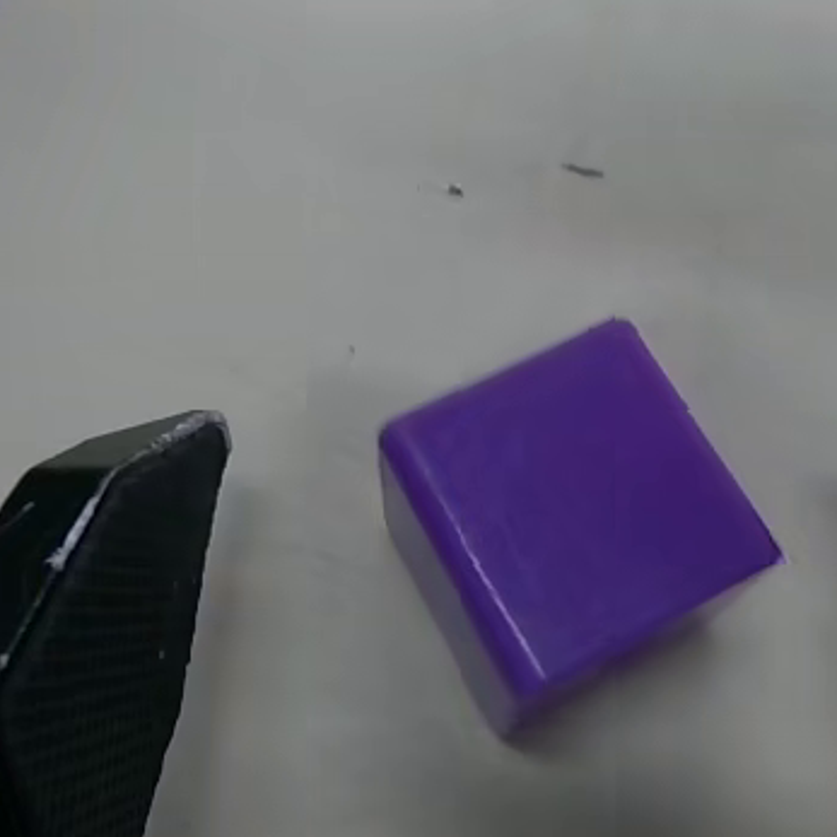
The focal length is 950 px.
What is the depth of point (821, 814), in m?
0.10
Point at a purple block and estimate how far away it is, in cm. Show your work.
Location: (575, 519)
Edges: (474, 385), (642, 647)
Size in the image = sqrt((642 - 474)**2 + (647 - 385)**2) = 311 px
Actual size ~ 2.8 cm
Depth = focal length * actual size / size in the image = 950 * 2.8 / 311 = 8.6 cm
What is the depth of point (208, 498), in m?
0.10
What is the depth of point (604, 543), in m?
0.08
